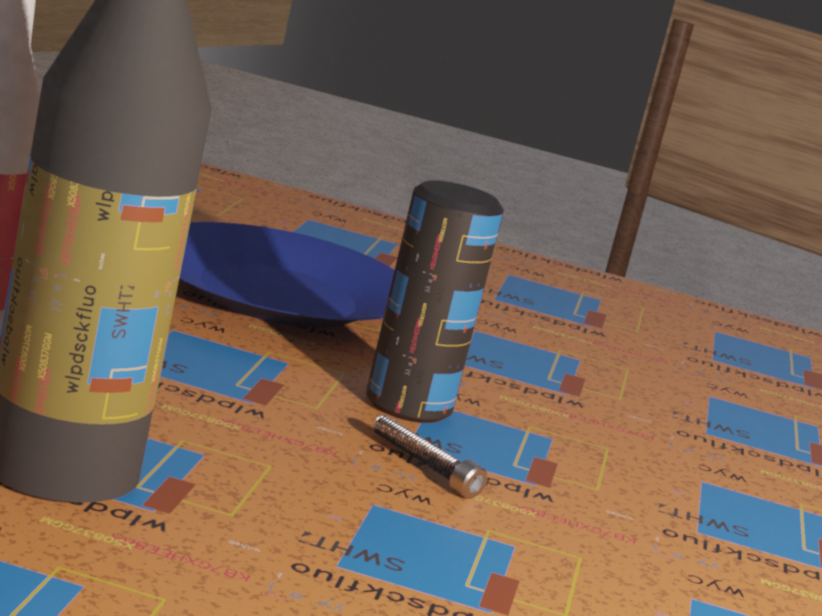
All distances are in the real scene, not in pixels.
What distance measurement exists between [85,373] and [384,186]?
377.0cm

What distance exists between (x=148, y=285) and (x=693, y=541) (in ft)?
1.103

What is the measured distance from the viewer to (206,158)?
14.335ft

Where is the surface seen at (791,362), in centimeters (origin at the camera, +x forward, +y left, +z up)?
(128.3, -28.7, -4.1)

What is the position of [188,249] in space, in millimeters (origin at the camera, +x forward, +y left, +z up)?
(1168, 153, 40)

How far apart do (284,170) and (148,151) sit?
3.714 metres

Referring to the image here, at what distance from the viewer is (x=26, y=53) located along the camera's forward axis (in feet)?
2.808

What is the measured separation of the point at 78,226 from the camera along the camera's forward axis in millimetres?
746

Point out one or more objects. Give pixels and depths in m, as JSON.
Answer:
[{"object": "can", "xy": [433, 301], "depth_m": 0.962}, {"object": "plate", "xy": [284, 275], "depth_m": 1.188}]

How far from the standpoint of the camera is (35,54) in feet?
16.765

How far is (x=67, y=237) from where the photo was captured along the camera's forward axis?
2.456 feet

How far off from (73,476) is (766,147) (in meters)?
1.546

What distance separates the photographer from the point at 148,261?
760 millimetres

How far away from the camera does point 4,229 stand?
0.869 m

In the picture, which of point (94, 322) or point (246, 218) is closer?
point (94, 322)

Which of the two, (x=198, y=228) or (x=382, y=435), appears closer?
(x=382, y=435)

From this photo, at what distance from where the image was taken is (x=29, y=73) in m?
0.858

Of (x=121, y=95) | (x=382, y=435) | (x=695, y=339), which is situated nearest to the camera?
(x=121, y=95)
